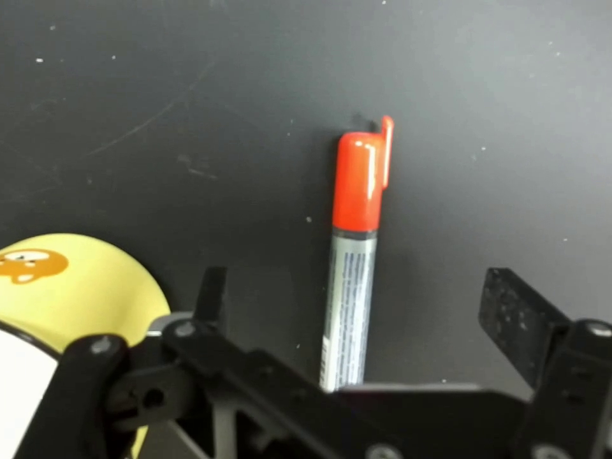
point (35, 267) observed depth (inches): 5.7
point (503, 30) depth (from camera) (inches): 7.1
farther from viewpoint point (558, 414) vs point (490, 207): point (490, 207)
